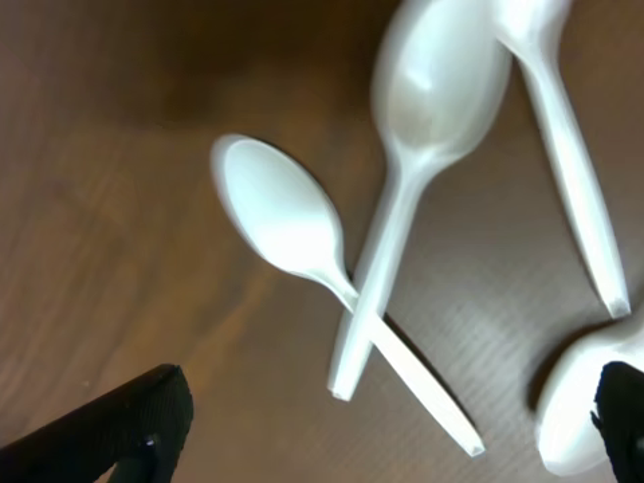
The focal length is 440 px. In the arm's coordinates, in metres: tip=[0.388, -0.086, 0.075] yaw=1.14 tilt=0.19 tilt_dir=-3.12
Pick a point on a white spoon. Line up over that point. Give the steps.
White spoon: pixel (440, 75)
Spot straight below the gripper: (403, 272)
Gap right in the picture: about 0.012 m
Gap up in the picture: about 0.075 m
Picture right, in the arm's axes = (cos(yaw), sin(yaw)) = (cos(1.14), sin(1.14)) = (0.418, 0.909)
Picture up, in the arm's axes = (-sin(yaw), cos(yaw)) = (-0.909, 0.418)
Move = gap right * picture right + gap up * picture up = 0.012 * (0.418, 0.909) + 0.075 * (-0.909, 0.418) = (-0.063, 0.042) m
Target = tip + move = (0.388, -0.086) + (-0.063, 0.042) = (0.325, -0.044) m
Length of the move = sqrt((-0.063)^2 + 0.042^2) = 0.076 m
Lined up before moving (within 0.02 m)? 0.076 >= 0.02, so no
